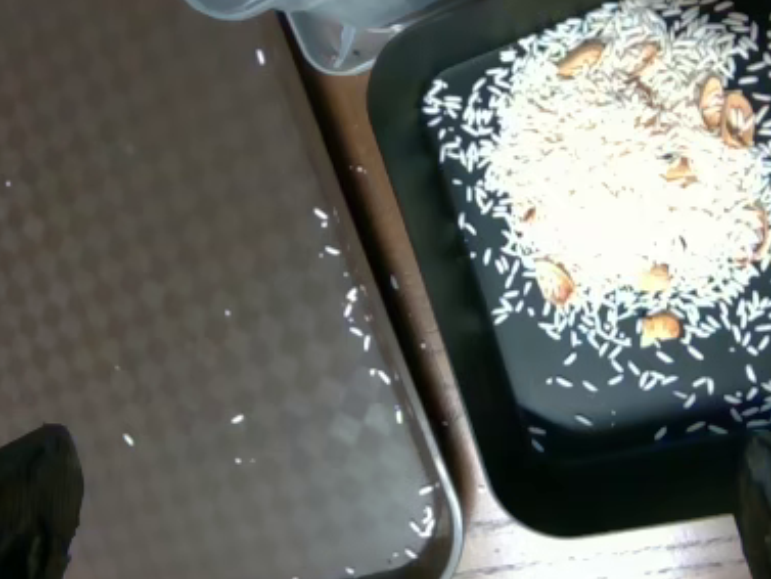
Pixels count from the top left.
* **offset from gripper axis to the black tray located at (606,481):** 8.0 centimeters right and 12.0 centimeters down
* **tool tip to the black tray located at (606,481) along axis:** 12.5 centimeters
